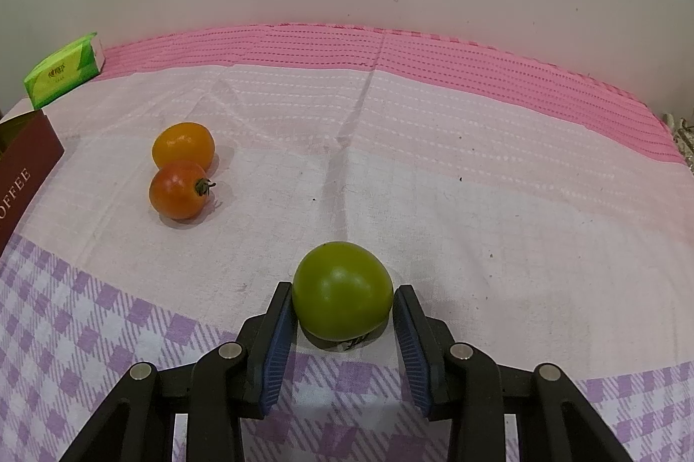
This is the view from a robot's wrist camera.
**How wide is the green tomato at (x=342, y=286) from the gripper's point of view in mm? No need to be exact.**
35

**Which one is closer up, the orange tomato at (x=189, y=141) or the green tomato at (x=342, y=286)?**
green tomato

